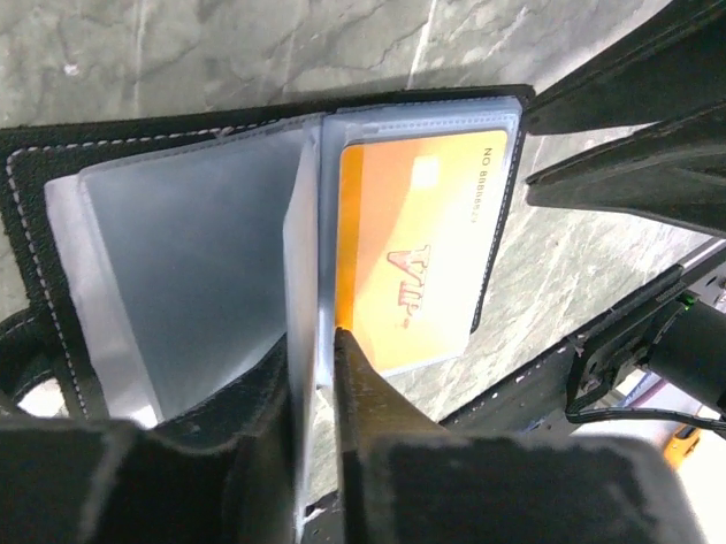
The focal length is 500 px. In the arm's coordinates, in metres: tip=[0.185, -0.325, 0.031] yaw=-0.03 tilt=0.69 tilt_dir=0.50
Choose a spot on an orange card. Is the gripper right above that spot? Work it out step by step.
Orange card: at (421, 184)
Where the gripper would land: (311, 329)
Error right in the image ≈ 0.034 m
Error up in the image ≈ 0.042 m
Image right, in the arm's axes = (cos(yaw), sin(yaw)) = (cos(-0.03), sin(-0.03)) = (1.000, -0.030)
Image up, in the arm's axes = (-sin(yaw), cos(yaw)) = (0.030, 1.000)
Move = error right × image right + error up × image up = 0.034 × (1.000, -0.030) + 0.042 × (0.030, 1.000) = (0.035, 0.041) m
Goal = tip + move = (0.185, -0.325) + (0.035, 0.041) = (0.220, -0.284) m
Distance to move = √(0.035² + 0.041²) = 0.054 m
Lined up (within 0.02 m)? 0.054 ≥ 0.02, so no
